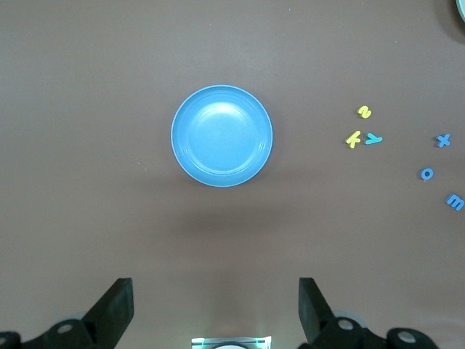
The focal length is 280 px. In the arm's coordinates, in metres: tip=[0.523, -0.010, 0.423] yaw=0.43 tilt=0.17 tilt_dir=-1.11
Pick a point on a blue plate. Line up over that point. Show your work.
Blue plate: pixel (222, 135)
Where the gripper would land: (228, 154)
Gap right in the picture ≈ -0.011 m
Gap up in the picture ≈ 0.038 m
Picture right, in the arm's axes = (cos(yaw), sin(yaw)) = (cos(0.43), sin(0.43)) = (0.909, 0.417)
Picture up, in the arm's axes = (-sin(yaw), cos(yaw)) = (-0.417, 0.909)
Move = gap right * picture right + gap up * picture up = -0.011 * (0.909, 0.417) + 0.038 * (-0.417, 0.909) = (-0.026, 0.030) m
Target = tip + move = (0.523, -0.010) + (-0.026, 0.030) = (0.497, 0.020) m
Length of the move = sqrt((-0.026)^2 + 0.030^2) = 0.040 m
Lined up before moving (within 0.02 m)? 0.040 >= 0.02, so no
